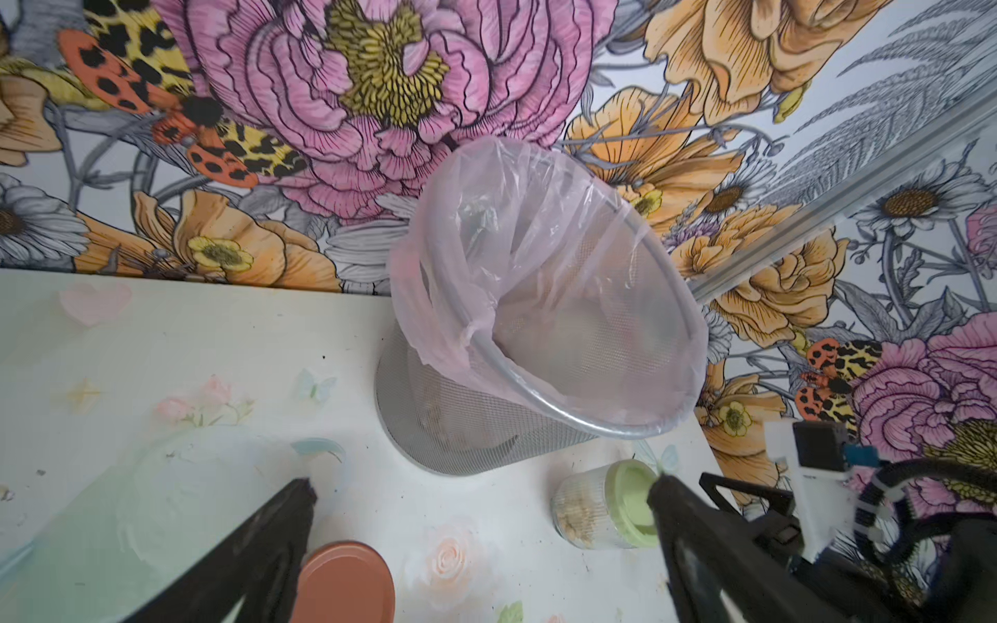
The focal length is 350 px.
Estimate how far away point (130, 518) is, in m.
0.294
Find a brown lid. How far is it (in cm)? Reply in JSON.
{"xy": [344, 580], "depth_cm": 25.5}
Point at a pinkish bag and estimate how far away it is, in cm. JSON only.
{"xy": [548, 310], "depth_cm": 45.3}
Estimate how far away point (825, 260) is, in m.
0.597
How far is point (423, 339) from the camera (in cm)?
23.6
